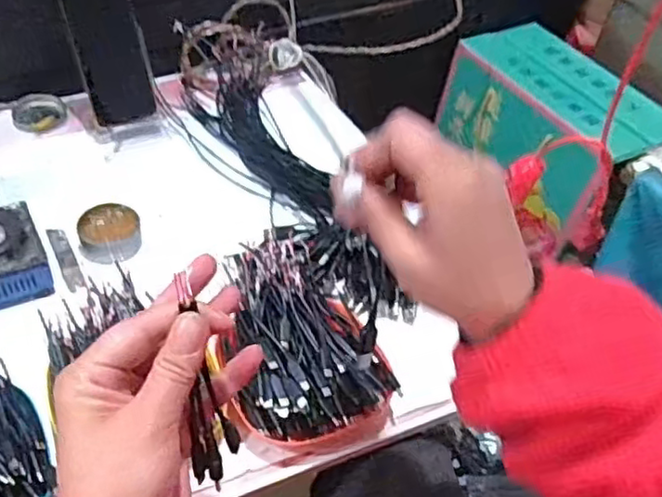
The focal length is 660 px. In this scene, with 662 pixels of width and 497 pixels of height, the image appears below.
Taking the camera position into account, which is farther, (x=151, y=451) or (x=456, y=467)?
(x=456, y=467)

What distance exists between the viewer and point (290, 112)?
838 mm

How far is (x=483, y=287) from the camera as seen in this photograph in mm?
339

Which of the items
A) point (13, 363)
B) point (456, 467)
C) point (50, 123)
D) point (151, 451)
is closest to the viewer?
point (151, 451)

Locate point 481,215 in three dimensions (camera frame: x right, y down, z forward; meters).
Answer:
(0.069, -0.015, 0.329)

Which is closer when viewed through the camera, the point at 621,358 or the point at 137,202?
the point at 621,358

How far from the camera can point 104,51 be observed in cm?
74.7

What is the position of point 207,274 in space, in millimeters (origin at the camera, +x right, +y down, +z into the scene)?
(-67, 14, 349)

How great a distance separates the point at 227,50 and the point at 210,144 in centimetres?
15.4

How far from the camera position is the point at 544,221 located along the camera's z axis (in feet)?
3.436

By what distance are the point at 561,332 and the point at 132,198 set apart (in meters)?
0.516

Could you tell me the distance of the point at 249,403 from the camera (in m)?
0.508

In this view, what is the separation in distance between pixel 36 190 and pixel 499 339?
21.54 inches

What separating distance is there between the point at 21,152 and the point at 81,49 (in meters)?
0.135

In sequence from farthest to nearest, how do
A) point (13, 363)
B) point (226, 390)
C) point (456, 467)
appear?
point (456, 467) → point (13, 363) → point (226, 390)

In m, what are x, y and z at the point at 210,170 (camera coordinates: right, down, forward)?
(-0.142, -0.089, 0.763)

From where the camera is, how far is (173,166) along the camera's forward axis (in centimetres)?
76.3

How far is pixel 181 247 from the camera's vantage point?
2.170 ft

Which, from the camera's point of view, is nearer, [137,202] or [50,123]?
[137,202]

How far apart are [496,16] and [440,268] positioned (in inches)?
34.60

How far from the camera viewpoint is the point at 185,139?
0.795m

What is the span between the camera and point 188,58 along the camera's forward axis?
2.824 feet

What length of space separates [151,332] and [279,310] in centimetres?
26.6
